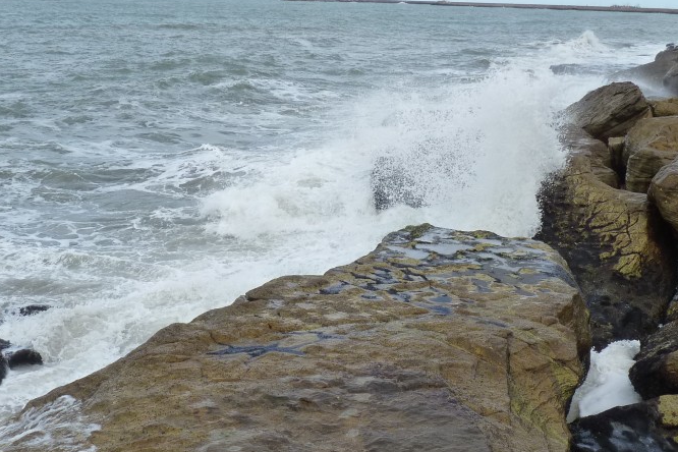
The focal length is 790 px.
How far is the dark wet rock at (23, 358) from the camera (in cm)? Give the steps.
Endpoints: (7, 360), (41, 356)
Actual size ≈ 25.2 cm
Size in the image = √((41 - 7)² + (360 - 356)²) = 34 px
Distance = focal length · actual size / size in the image = 790 · 25.2 / 34 = 585.5 cm
